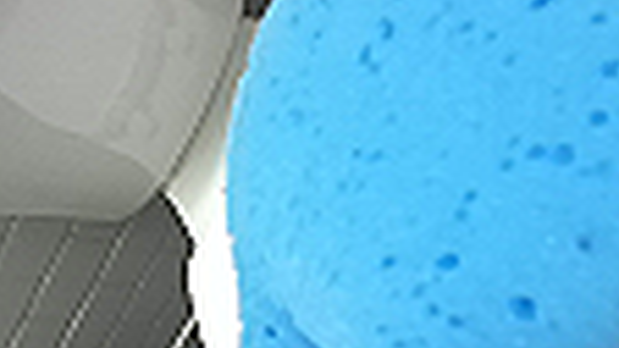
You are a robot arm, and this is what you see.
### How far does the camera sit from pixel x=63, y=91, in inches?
Pixel x=63, y=91 sits about 16.3 in away.

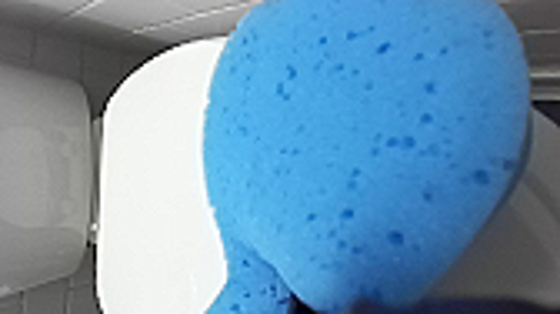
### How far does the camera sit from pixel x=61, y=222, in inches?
Pixel x=61, y=222 sits about 17.5 in away.

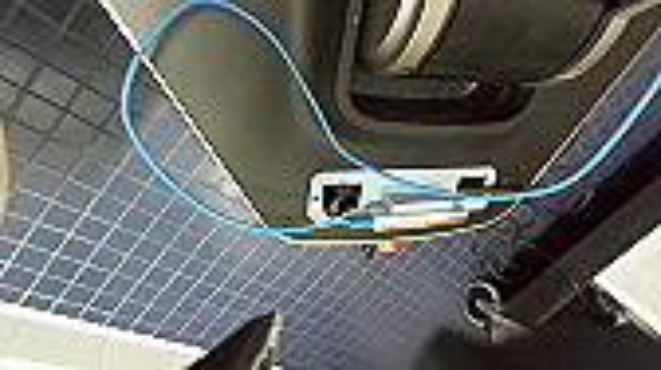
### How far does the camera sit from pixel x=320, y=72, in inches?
Pixel x=320, y=72 sits about 11.5 in away.

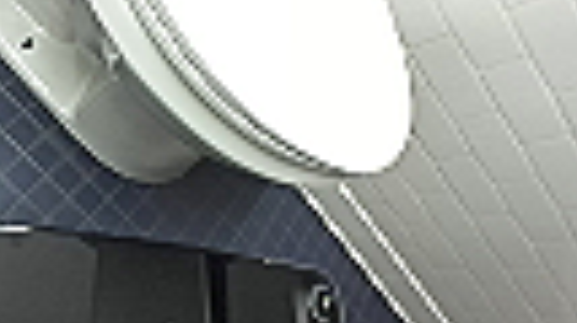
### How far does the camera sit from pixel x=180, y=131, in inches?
Pixel x=180, y=131 sits about 21.9 in away.

